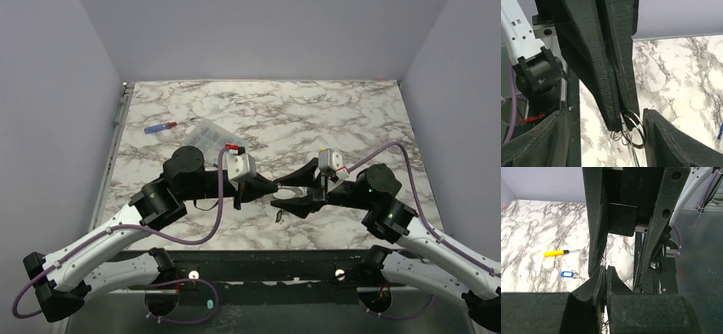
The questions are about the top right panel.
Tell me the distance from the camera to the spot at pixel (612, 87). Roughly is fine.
~14 centimetres
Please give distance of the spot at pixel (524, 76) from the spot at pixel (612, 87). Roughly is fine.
~36 centimetres
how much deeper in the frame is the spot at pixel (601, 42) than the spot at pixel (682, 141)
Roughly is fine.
~4 centimetres
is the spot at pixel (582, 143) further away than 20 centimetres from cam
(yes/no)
yes
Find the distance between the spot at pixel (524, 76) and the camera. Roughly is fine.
~46 centimetres
